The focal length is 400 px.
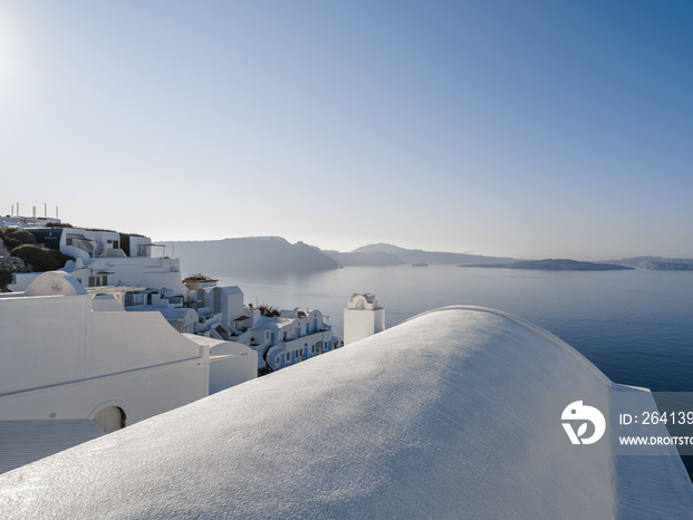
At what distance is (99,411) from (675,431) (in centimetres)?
3163

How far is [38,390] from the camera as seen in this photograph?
5369 mm

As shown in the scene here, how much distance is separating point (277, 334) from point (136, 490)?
24102 mm

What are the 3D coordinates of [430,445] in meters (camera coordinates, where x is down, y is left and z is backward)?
(1.16, -0.53, -2.47)

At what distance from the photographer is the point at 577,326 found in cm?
4553

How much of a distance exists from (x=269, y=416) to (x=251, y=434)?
0.23m

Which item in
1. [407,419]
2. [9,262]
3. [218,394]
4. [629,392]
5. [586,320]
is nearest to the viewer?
[407,419]

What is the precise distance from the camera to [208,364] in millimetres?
7728

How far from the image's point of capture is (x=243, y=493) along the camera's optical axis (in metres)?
1.78

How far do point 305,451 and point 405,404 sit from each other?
3.14ft

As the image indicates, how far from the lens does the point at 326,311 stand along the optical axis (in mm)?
60229

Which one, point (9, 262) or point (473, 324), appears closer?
point (473, 324)

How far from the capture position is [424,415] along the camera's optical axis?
9.11 feet

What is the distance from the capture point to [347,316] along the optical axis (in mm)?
8466

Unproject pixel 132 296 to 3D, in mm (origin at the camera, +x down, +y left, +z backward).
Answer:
(2120, 12321, -23644)

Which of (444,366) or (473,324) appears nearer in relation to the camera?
(444,366)

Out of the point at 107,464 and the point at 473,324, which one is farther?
the point at 473,324

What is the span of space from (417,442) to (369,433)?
309mm

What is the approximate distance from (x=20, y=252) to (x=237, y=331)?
1368cm

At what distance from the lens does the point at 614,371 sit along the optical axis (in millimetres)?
30070

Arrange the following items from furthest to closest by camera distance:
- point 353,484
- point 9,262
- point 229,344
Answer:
point 9,262
point 229,344
point 353,484

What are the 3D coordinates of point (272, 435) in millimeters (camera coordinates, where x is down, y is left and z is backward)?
(995, 412, -2280)

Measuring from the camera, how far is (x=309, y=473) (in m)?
1.97
